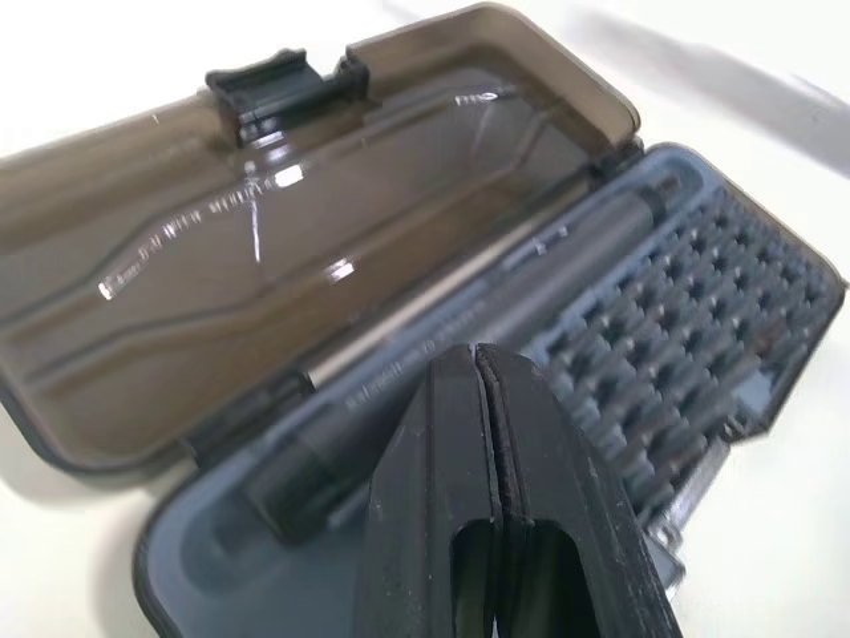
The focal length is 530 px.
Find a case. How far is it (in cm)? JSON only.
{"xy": [241, 266], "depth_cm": 14.3}
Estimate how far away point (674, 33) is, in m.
0.267
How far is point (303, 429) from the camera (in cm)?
10.1
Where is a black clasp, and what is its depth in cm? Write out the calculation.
Pixel: (272, 96)
Opposite edges: (278, 53), (303, 120)
Size in the image = sqrt((303 - 278)^2 + (120 - 53)^2) = 72 px
Real size ≈ 2.1 cm
Distance from the camera = focal length * real size / size in the image = 530 * 2.1 / 72 = 15.5 cm
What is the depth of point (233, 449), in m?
0.100
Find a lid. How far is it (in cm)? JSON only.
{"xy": [183, 255], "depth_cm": 14.1}
